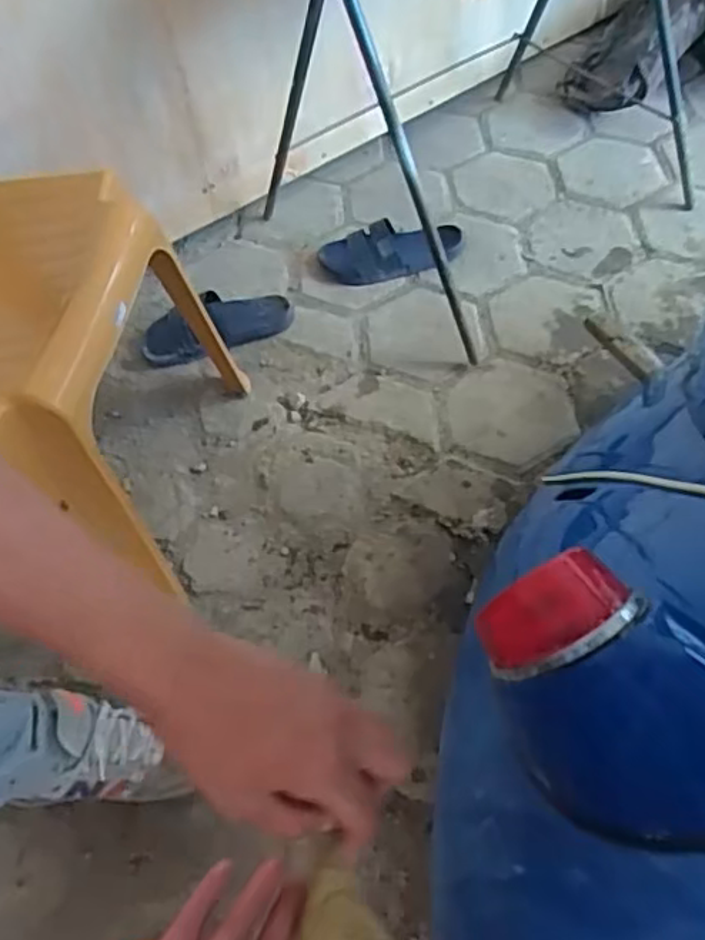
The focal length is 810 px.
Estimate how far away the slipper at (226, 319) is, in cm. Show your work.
Opposite edges: (141, 347), (289, 301)
True span parallel to the image plane ≈ 25.9 cm
Apparent span = √((289 − 141)² + (347 − 301)²) = 155 px
Depth = focal length × true span / apparent span = 810 × 25.9 / 155 = 135.3 cm
